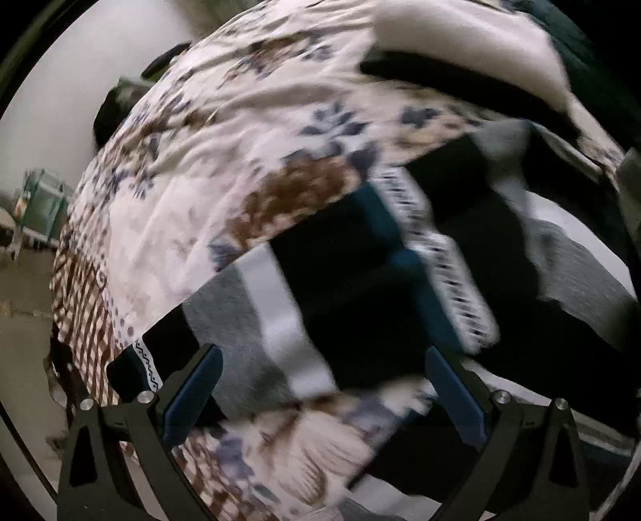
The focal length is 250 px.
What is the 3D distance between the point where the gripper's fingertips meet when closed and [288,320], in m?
0.05

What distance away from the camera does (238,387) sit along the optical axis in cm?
17.0

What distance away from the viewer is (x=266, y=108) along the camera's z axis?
0.843ft

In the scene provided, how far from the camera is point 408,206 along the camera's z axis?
0.17 meters

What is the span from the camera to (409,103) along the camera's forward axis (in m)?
0.22

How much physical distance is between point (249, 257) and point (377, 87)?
250 millimetres

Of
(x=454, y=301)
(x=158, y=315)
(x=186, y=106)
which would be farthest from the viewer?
(x=186, y=106)

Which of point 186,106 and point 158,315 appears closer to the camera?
point 158,315

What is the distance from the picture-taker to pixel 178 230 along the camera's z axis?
236mm

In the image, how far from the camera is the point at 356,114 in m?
0.23

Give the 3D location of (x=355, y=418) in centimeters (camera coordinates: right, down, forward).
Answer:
(2.6, 11.3, 16.3)

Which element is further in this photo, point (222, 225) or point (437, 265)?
point (222, 225)

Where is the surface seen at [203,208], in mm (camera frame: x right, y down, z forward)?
(-127, -66, 236)

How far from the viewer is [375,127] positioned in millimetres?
218

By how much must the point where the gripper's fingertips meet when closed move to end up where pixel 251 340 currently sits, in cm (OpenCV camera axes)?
(-5.3, 1.8, 4.4)

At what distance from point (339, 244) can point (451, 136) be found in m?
0.17

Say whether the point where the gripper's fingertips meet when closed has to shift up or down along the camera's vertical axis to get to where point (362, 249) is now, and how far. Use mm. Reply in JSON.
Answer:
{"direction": "up", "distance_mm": 50}

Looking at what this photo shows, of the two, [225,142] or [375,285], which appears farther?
[225,142]

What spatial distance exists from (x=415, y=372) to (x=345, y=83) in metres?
0.32

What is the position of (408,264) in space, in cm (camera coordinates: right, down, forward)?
(6.0, -0.4, 16.4)

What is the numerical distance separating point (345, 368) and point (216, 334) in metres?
0.10

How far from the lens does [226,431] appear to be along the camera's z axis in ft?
0.59

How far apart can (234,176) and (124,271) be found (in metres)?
0.19

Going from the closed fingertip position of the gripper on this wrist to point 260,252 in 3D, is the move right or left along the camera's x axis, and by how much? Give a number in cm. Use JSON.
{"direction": "left", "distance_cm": 4.8}

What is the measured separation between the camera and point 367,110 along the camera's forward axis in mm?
225

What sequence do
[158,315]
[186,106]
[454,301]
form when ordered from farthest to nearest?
[186,106], [158,315], [454,301]

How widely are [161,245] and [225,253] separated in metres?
0.10
